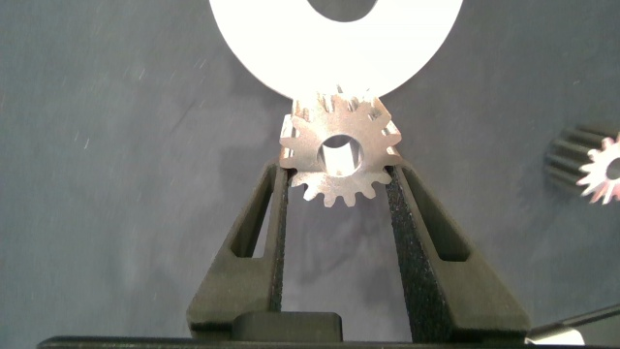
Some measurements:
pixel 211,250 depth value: 23 centimeters.
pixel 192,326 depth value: 6 centimeters.
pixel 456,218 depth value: 24 centimeters.
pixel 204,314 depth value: 6 centimeters.
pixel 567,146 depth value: 22 centimeters.
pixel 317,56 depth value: 18 centimeters.
